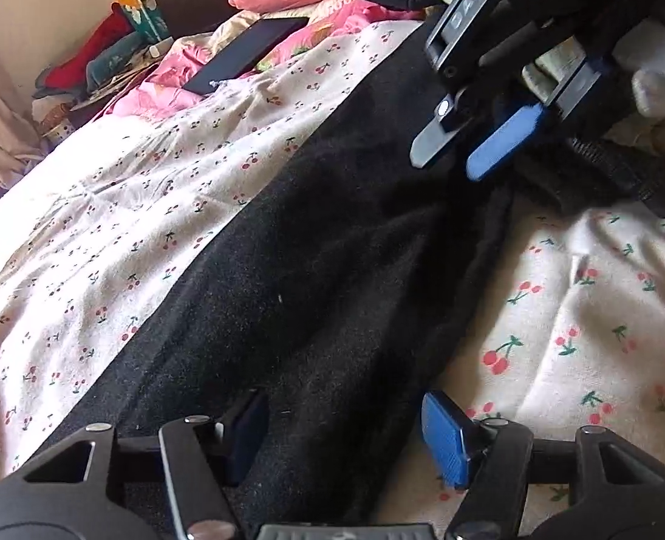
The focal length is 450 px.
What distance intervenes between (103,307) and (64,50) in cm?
207.4

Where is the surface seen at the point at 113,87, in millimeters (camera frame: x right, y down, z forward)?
(-731, -617, 1303)

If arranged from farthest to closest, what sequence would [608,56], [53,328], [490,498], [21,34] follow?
[21,34], [53,328], [608,56], [490,498]

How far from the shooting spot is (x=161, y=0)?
1216 mm

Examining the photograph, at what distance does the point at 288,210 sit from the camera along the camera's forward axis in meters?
0.24

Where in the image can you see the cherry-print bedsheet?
(115, 210)

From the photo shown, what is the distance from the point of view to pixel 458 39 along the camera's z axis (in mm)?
149

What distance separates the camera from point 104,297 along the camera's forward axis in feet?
0.99

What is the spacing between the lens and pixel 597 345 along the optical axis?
0.15 m

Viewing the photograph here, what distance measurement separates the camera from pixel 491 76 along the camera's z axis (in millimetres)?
163

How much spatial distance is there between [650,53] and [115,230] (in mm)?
454

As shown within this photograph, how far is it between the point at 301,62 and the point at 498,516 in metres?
0.53

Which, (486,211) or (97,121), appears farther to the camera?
(97,121)

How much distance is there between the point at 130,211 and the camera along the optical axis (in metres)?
0.44

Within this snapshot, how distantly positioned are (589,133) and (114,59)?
1637mm

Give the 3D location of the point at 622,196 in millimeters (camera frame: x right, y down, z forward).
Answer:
(158, -42, 209)

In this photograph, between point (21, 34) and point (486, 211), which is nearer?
point (486, 211)

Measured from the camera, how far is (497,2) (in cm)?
13.4
